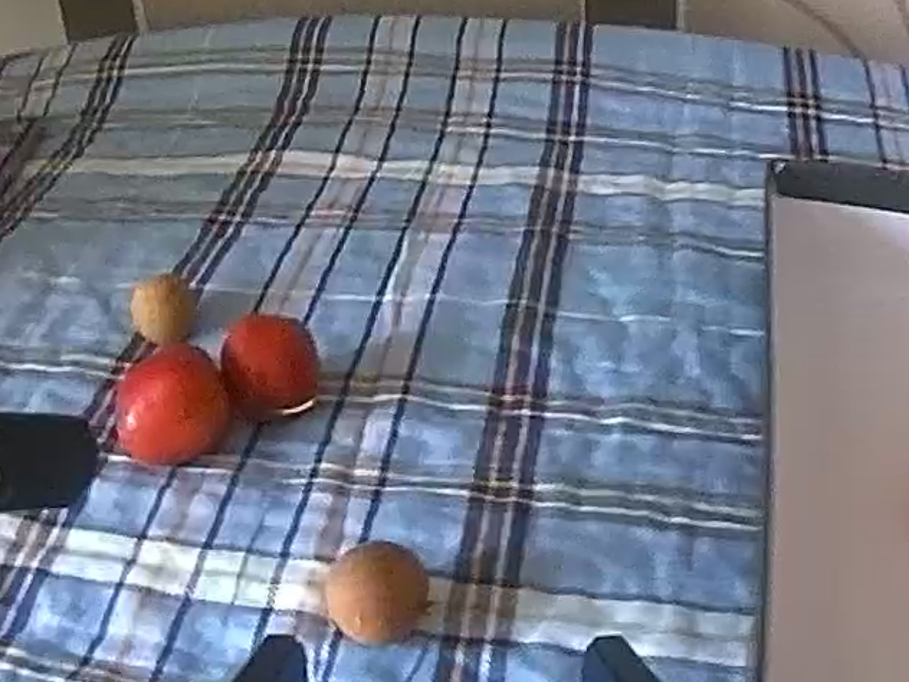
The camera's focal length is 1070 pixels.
Question: Which is nearer to the camera, would you say: the red fruit located at (174, 415) or the brown-yellow fruit located at (373, 590)?
Answer: The brown-yellow fruit.

Question: Would a ruler show the brown-yellow fruit located at (373, 590) as wider than 1 cm? (Y/N)
Answer: Y.

